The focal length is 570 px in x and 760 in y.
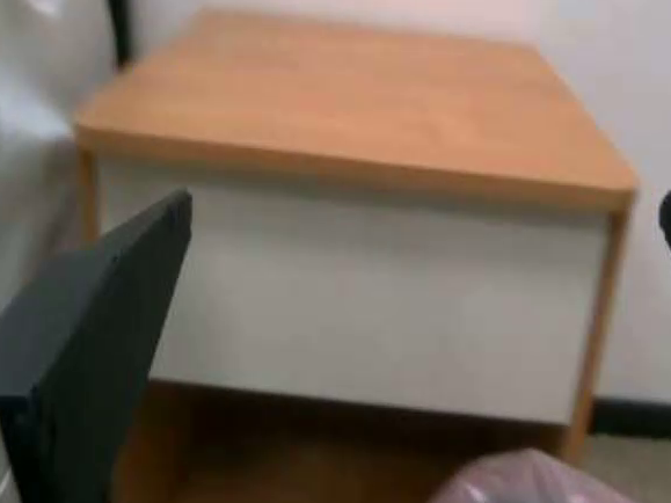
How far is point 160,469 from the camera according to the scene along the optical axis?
0.603 m

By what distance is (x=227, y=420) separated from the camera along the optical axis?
0.736 m

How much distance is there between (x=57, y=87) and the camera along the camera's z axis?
494 millimetres

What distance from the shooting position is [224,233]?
406 mm

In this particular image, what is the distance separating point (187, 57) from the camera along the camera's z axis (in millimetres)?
510

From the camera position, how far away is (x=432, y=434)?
73.9 centimetres

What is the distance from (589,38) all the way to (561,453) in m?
0.388

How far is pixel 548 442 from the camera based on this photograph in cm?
48.0

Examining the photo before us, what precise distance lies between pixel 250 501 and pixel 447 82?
0.411m

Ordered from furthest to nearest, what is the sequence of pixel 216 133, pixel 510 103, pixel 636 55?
1. pixel 636 55
2. pixel 510 103
3. pixel 216 133

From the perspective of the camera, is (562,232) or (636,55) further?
(636,55)

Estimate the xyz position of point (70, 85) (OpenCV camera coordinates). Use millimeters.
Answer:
(-238, -113, 516)

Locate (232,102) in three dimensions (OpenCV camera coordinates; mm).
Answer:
(-77, -85, 427)

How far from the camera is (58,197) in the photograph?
495 mm

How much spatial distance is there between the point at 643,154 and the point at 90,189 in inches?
25.02

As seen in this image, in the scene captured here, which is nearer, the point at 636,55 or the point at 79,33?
the point at 79,33

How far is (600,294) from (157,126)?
324 millimetres

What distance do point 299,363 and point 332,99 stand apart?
157mm

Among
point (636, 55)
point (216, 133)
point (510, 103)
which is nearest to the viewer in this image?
point (216, 133)

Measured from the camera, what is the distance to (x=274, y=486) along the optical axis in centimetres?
67.4

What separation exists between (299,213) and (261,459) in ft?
1.223

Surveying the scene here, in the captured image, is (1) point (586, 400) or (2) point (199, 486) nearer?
(1) point (586, 400)

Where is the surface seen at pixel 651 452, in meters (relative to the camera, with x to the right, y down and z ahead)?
(0.475, 0.226, 0.826)
